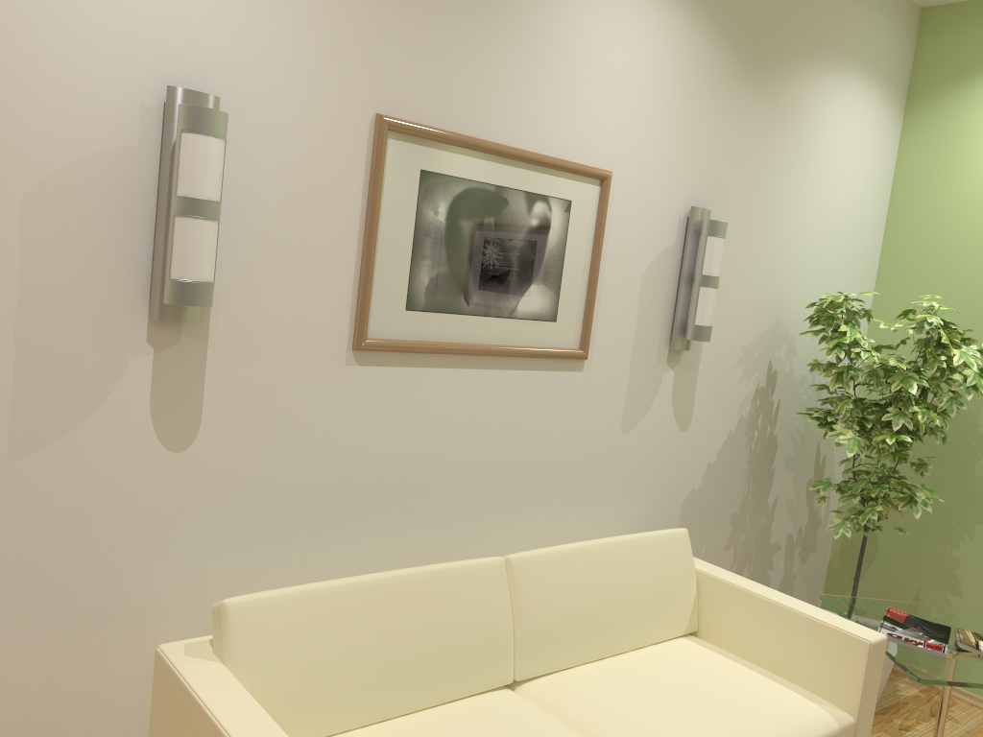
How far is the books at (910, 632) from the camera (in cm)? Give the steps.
Opposite edges: (882, 619), (947, 642)
True size ≈ 26.0 cm
Apparent size = √((947 - 882)² + (642 - 619)²) = 69 px
Focal length ≈ 850 px
Distance from the camera = focal length × true size / apparent size = 850 × 26.0 / 69 = 320.3 cm
